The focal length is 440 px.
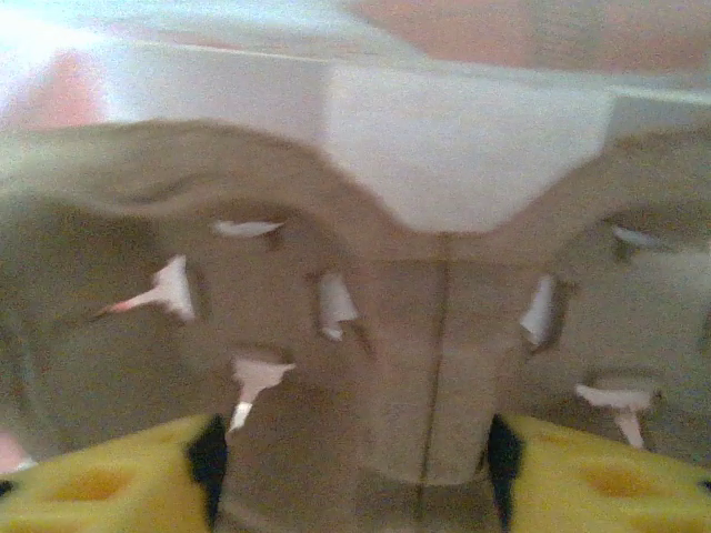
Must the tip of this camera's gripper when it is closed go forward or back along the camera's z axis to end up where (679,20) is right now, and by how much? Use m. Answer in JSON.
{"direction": "forward", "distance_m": 0.038}

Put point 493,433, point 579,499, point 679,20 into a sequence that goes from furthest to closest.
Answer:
point 679,20
point 493,433
point 579,499

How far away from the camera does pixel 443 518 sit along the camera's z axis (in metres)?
0.08

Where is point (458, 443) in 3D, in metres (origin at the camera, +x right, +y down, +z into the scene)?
(0.018, 0.030, 0.077)

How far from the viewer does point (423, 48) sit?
14.2 cm

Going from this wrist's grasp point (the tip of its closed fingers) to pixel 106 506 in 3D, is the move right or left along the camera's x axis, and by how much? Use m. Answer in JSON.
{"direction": "left", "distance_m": 0.034}

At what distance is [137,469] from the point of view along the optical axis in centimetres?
6.8

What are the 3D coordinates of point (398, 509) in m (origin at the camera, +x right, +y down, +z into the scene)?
(0.008, 0.045, 0.082)

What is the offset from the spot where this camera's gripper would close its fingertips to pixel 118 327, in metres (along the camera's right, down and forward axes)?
(-0.056, -0.022, 0.008)

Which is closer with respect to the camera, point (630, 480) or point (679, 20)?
point (630, 480)

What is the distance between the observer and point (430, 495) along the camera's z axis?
0.268ft

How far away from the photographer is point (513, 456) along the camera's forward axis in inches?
3.15

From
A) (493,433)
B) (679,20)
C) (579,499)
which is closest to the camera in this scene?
(579,499)

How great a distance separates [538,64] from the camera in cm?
13.9

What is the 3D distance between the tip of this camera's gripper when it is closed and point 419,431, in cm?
2.2

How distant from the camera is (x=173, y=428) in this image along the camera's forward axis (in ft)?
0.27

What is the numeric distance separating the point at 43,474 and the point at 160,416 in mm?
44

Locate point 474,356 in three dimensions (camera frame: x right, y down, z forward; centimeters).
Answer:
(1.9, 1.4, 6.9)

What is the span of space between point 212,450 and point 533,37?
0.15 meters

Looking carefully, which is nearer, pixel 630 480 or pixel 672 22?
pixel 630 480

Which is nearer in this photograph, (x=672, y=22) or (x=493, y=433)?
(x=493, y=433)

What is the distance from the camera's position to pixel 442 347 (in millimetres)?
69

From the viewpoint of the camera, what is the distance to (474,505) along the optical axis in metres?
0.08

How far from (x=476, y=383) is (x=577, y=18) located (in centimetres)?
12.6

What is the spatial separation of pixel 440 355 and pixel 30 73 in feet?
0.60

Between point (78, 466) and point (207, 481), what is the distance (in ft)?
0.08
